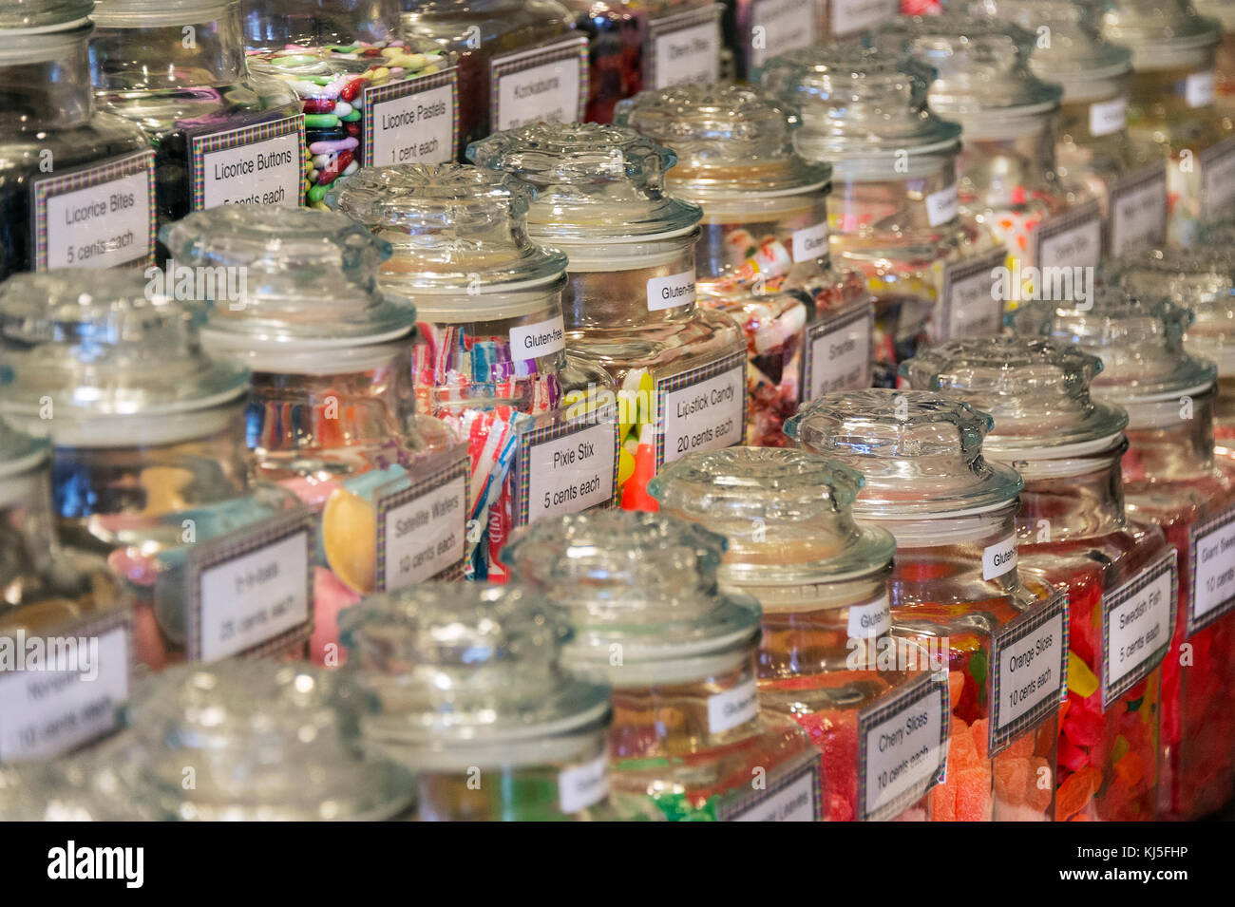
**The glass jar lid at pixel column 259, row 746 is bigger or the clear glass jar at pixel column 1075, row 552 is bigger?
A: the clear glass jar
B: the glass jar lid**
A

**How far does the price label on jar at pixel column 1137, row 627 lie from the point of view of this shot?
A: 1.49 m
B: 2.94 m**
A

**The glass jar lid at pixel column 259, row 746 is how far from the camera?
A: 0.50 m
B: 0.24 m
C: 1.05 m**
C

